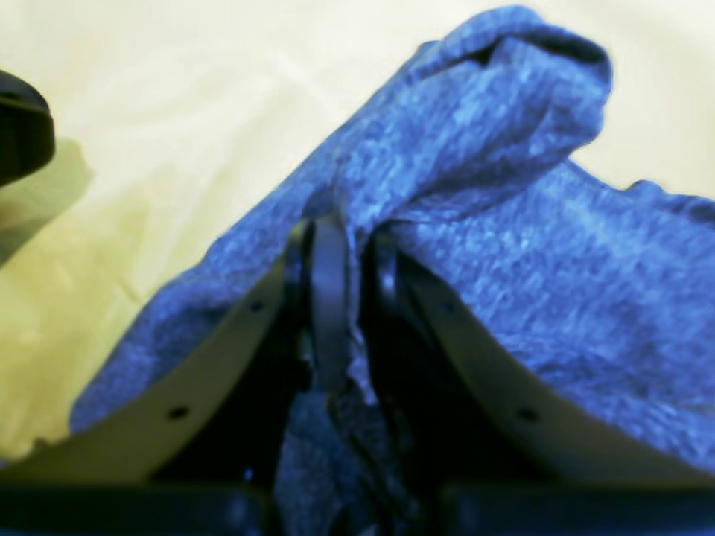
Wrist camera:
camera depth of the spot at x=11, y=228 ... 5.8 inches.
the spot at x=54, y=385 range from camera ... 5.9 inches.
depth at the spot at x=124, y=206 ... 6.0 inches.
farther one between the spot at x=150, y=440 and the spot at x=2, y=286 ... The spot at x=2, y=286.
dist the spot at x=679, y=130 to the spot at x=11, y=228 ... 10.5 inches.
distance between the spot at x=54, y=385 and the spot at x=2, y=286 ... 1.6 inches.
